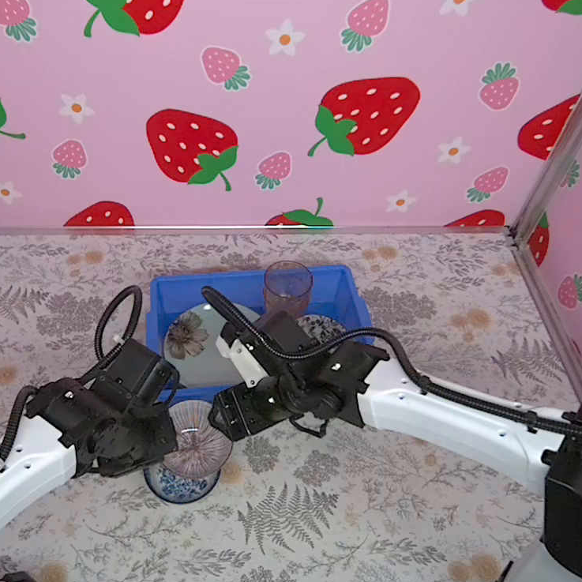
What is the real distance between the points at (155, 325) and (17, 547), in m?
0.388
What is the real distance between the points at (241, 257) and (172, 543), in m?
0.579
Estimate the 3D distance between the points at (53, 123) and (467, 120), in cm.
77.8
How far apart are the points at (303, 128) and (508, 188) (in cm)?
46.6
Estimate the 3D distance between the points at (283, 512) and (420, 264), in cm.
59.2
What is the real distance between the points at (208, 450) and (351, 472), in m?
0.238
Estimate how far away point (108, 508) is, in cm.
87.5
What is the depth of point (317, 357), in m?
0.640
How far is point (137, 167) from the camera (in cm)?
115.9
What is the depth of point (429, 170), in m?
1.166
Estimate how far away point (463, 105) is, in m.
1.063
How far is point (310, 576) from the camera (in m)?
0.814
